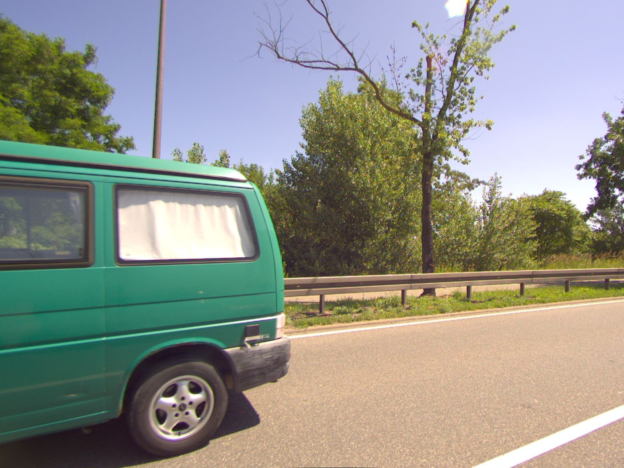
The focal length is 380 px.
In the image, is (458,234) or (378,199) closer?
(378,199)

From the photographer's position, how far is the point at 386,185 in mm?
13555

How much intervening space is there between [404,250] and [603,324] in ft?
26.8

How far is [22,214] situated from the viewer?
235cm

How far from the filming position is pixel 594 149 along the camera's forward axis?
14.5 meters

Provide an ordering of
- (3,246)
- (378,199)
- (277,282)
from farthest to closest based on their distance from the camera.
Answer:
(378,199)
(277,282)
(3,246)

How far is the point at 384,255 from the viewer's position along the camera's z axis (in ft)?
45.4

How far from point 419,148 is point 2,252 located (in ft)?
26.2

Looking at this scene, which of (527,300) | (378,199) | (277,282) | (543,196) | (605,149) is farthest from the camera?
(543,196)

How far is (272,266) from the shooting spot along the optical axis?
2965mm

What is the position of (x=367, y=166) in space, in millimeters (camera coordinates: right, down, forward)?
(1788, -2079, 12246)

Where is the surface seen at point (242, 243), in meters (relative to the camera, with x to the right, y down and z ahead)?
(-0.52, 0.07, 2.97)

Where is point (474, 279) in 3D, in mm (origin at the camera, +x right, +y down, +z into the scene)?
(3754, 1014, 8658)

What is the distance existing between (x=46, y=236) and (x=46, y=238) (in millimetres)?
19

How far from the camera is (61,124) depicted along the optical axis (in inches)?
609

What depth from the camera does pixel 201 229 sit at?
2.76m

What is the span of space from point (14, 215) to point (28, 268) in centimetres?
32

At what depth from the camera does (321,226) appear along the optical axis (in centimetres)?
327

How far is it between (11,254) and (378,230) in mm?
12695

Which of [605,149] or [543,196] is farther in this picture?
[543,196]

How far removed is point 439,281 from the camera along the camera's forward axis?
8.14 metres

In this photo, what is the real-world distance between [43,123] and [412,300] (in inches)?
610

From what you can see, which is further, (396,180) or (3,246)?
(396,180)
